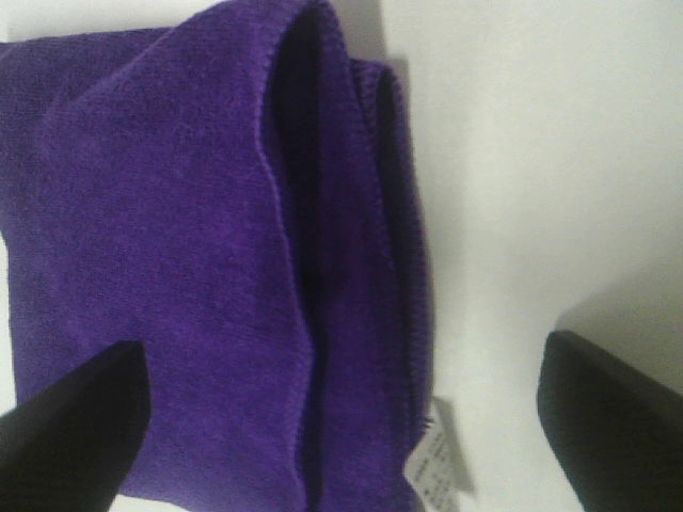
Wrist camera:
For the small white tag at pixel column 438, row 463 and the towel at pixel column 180, row 244, which is farther from the camera?

The towel.

Judge whether the point at column 110, row 36 lies more than 30 centimetres away from the camera. (Y/N)

N.

camera to the point at column 386, row 206 distance pls
Roughly is fine. Write numbers in words.

Thirteen centimetres.

Does the camera see the point at column 11, row 286 at a greater distance than the point at column 331, row 157? (Y/N)

Y.

